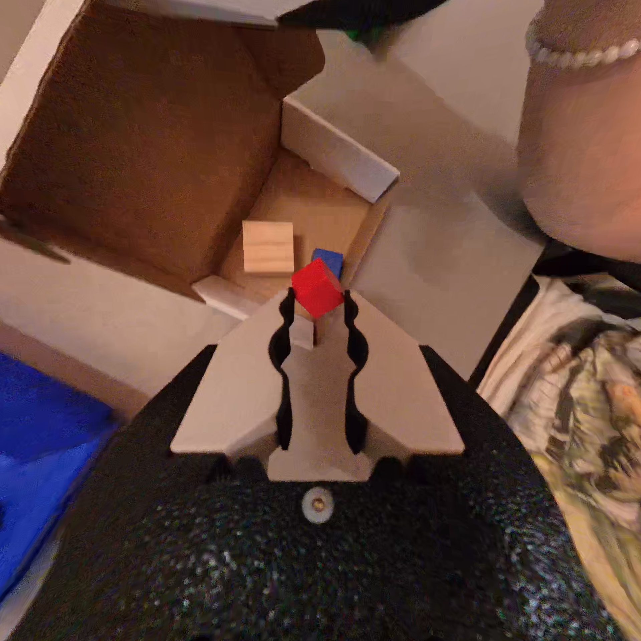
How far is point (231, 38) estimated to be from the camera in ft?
0.453

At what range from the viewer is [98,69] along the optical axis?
0.345 ft

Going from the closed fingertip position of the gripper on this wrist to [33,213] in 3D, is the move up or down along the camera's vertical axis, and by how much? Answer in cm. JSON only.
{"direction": "up", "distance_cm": 2.6}

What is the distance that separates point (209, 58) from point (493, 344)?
382mm

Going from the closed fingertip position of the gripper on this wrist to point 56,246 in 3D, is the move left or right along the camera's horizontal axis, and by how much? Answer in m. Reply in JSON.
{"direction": "left", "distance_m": 0.097}

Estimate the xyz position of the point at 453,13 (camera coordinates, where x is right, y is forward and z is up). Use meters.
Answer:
(0.132, 0.265, 0.303)

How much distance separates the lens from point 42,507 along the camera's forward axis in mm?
184

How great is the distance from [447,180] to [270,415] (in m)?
0.301

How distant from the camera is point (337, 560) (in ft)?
0.142

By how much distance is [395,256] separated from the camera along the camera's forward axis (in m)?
0.271

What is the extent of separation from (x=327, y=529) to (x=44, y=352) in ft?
0.954

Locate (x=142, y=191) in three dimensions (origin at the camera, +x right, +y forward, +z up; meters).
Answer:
(-0.091, 0.138, 0.067)

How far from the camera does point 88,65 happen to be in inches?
4.04

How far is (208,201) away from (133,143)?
0.166ft

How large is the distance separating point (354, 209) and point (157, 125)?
17.2 centimetres

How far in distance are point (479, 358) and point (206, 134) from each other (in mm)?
312

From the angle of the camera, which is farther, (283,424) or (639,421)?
(639,421)

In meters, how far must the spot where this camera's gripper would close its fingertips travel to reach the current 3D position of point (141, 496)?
0.116

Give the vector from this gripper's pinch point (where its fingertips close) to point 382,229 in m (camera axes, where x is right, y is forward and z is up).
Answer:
(0.062, 0.114, 0.076)

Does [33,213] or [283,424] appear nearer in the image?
[283,424]

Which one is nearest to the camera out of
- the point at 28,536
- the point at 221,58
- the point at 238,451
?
the point at 238,451

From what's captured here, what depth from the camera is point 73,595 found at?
42 mm

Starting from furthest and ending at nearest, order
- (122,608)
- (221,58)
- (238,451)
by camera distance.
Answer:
(221,58), (238,451), (122,608)

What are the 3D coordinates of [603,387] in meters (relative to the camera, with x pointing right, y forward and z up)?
(0.271, 0.258, -0.064)

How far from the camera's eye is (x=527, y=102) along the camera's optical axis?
6.89 inches

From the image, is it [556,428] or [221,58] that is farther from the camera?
[556,428]

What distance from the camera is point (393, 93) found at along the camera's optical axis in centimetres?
26.1
